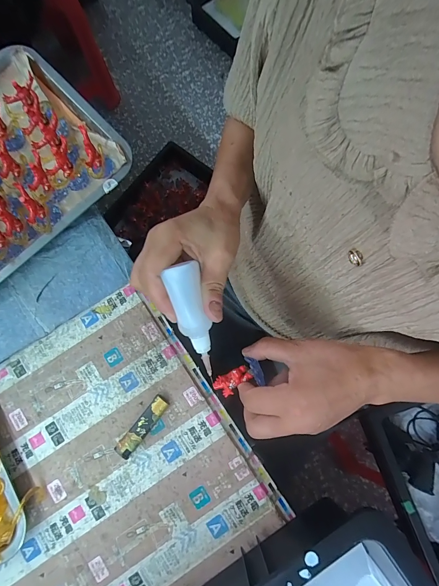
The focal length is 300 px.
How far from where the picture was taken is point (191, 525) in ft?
1.02

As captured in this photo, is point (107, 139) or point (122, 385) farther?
point (107, 139)

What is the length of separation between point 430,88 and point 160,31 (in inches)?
62.77

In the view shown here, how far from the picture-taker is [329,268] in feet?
0.95

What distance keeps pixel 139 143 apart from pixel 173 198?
312 millimetres

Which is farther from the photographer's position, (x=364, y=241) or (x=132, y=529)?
(x=132, y=529)

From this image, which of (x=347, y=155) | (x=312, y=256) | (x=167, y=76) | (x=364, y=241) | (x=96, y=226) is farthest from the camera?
(x=167, y=76)

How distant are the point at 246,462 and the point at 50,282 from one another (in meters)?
0.33

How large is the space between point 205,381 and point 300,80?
0.30 meters

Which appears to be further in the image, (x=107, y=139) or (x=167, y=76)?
(x=167, y=76)

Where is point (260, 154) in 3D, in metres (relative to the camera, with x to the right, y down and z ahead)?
(0.036, -0.130, 0.302)

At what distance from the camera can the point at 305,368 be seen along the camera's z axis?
25.9cm

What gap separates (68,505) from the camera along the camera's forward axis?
305 millimetres

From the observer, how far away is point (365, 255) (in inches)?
9.86

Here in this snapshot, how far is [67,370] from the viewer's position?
1.129 ft

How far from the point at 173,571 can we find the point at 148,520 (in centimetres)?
5.8

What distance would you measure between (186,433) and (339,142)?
0.32 metres

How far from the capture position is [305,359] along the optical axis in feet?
0.87

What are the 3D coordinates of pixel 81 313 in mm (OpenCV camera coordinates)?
(-178, 29, 360)

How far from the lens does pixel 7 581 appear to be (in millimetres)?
281

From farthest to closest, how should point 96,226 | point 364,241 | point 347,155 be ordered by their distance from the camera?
point 96,226
point 364,241
point 347,155

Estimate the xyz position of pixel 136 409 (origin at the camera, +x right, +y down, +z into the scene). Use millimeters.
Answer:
(-102, 144, 339)

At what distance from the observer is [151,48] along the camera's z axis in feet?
4.37
